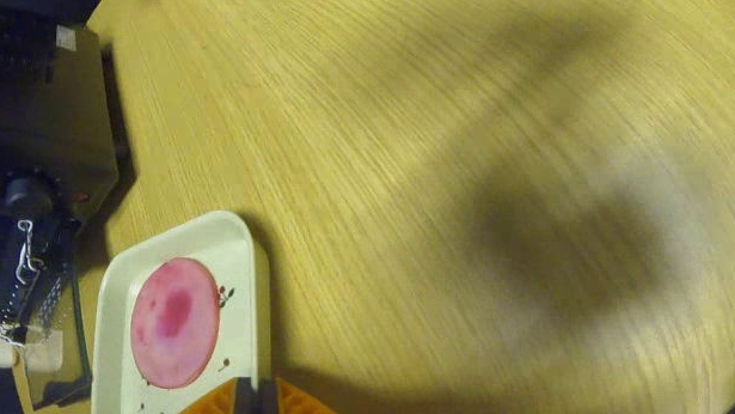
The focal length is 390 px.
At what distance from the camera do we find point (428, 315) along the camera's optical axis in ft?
0.448

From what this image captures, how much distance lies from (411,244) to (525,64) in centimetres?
9.0

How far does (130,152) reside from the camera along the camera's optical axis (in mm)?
257

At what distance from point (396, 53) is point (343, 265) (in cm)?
10.5

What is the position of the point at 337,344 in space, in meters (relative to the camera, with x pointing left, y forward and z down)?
(0.010, 0.151, 0.064)

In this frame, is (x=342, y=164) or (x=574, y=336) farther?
(x=342, y=164)

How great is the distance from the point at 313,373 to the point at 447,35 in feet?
0.564

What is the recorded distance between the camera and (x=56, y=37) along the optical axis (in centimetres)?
24.4

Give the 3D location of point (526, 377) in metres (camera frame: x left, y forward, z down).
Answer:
(-0.059, 0.114, 0.063)

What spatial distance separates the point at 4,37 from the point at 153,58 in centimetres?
14.2

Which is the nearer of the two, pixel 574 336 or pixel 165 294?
pixel 574 336

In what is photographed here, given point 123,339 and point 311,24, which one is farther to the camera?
point 123,339

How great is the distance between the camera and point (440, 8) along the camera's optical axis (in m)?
0.149

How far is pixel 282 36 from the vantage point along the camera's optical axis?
190 millimetres

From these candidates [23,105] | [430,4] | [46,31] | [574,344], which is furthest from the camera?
[46,31]

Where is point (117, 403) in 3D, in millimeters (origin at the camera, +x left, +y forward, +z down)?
(152, 184, 148)

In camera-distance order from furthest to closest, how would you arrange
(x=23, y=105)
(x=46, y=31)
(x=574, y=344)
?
(x=46, y=31), (x=23, y=105), (x=574, y=344)

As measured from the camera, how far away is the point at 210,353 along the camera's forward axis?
6.51 inches

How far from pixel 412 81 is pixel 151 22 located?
0.273 m

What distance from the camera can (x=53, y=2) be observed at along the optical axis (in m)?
0.405

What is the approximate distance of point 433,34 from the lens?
5.89 inches

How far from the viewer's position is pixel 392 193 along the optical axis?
0.152 m

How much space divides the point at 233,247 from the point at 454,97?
12.8 cm
